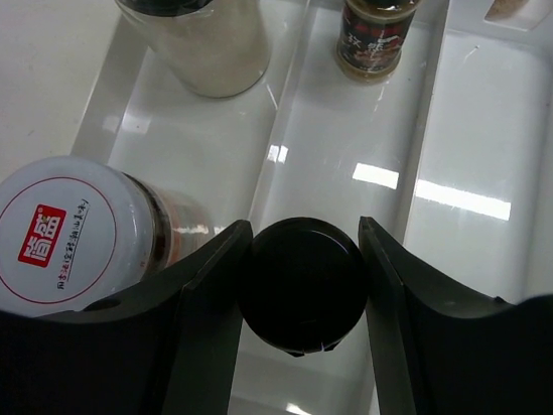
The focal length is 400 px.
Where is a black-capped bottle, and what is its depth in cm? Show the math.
Location: (301, 299)
Endpoints: (276, 347), (331, 225)
Span in the image = sqrt((331 - 276)**2 + (347 - 225)**2) = 134 px
Actual span ~ 4.1 cm
Distance from the camera = focal length * actual span / span in the image = 400 * 4.1 / 134 = 12.2 cm
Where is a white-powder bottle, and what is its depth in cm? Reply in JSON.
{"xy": [190, 22], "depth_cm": 16.9}
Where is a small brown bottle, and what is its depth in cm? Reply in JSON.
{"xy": [379, 16], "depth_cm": 18.0}
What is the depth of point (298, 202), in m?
0.24
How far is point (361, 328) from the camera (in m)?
0.22
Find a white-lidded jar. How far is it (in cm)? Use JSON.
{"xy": [70, 228], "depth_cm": 14.0}
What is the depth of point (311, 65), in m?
0.25
